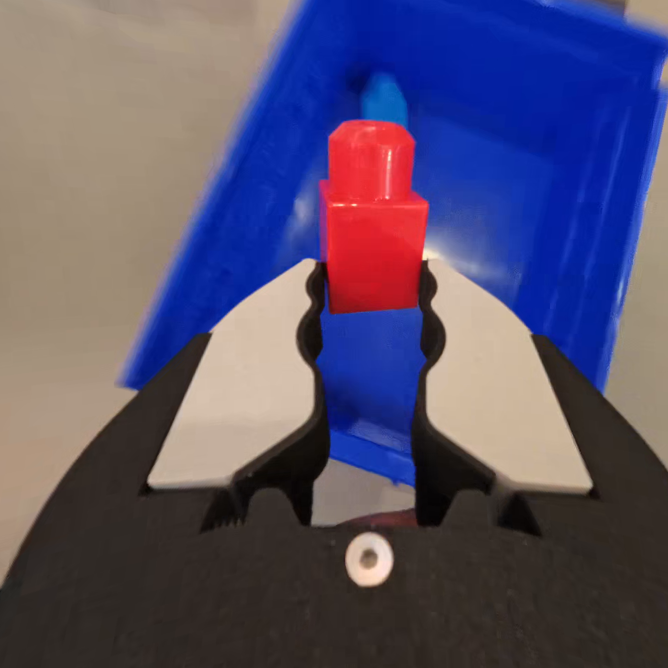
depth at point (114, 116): 308 mm
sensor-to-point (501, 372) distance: 80 mm
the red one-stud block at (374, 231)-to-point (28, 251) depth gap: 188 mm
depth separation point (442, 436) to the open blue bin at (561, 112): 186 mm
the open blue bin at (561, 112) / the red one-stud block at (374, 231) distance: 251 mm
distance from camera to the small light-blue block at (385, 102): 262 mm
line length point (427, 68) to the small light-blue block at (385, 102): 46 mm
